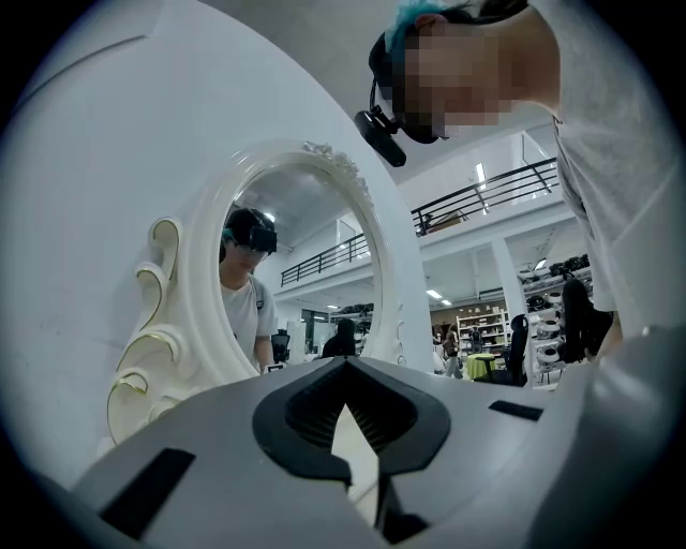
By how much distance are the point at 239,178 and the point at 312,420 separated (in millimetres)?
349

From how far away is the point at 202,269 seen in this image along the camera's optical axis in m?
0.163

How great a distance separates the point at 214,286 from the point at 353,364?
0.195 metres

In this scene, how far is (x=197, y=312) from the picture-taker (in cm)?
14.8

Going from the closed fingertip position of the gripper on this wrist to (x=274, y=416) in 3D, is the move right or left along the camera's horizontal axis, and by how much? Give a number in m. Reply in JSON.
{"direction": "left", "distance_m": 0.033}

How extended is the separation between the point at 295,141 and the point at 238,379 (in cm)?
49.8

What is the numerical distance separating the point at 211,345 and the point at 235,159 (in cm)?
30.4

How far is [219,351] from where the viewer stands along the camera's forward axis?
0.155m

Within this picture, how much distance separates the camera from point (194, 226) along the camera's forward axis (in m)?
0.160

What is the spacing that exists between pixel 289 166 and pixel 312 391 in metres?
0.459

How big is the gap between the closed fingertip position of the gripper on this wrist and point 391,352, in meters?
0.413

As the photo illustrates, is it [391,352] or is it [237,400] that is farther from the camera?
[391,352]

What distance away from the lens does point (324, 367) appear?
0.295 feet

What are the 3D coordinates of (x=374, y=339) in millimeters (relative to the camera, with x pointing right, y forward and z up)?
(89, 426, -177)

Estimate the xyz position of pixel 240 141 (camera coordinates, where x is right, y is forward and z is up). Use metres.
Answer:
(-0.206, 0.238, 0.272)

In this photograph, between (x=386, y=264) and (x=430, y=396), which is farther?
(x=386, y=264)

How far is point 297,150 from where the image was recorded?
342 mm

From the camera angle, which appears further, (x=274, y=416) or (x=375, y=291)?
(x=375, y=291)

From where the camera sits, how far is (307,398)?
0.216ft

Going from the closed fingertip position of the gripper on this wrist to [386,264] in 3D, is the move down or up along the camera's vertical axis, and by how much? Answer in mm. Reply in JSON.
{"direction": "up", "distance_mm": 92}

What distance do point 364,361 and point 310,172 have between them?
1.639 ft

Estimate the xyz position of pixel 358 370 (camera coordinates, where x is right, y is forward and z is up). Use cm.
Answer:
(0.9, 8.6, -5.6)

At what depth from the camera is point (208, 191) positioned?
0.594ft

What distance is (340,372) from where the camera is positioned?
0.092 meters

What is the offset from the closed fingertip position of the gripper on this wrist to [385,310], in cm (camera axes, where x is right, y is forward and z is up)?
(12.5, 37.8, -5.6)
